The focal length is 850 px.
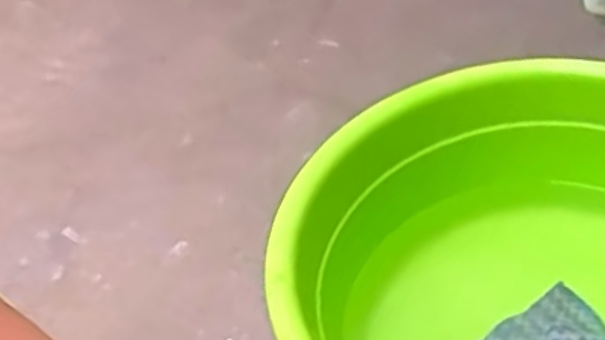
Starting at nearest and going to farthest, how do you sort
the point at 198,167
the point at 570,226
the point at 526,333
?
the point at 526,333 → the point at 570,226 → the point at 198,167

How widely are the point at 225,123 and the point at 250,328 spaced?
600 mm

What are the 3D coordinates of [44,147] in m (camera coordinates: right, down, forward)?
(-0.559, -0.045, 1.989)

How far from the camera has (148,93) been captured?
79.25 inches

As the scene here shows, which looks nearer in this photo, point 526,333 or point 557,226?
point 526,333

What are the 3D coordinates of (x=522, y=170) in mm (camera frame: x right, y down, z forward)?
(213, 0, 808)

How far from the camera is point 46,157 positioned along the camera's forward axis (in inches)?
77.70

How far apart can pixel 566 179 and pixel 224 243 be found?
0.927 m

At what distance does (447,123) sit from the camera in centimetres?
77.0

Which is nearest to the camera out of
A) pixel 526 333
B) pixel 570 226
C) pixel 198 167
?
pixel 526 333

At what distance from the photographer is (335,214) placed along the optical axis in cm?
76.5

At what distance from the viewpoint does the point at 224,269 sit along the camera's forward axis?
62.42 inches

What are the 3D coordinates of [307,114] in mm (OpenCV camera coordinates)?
(14, -117, 1825)

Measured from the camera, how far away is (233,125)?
191.4 cm

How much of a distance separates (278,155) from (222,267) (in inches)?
11.10

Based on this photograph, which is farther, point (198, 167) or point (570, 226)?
point (198, 167)

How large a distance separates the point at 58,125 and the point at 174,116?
275 mm

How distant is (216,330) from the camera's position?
1515mm

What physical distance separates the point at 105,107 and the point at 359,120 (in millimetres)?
1350

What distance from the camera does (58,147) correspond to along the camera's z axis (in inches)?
77.62

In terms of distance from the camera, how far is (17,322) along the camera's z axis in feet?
1.028

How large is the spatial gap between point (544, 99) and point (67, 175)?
1.350 meters
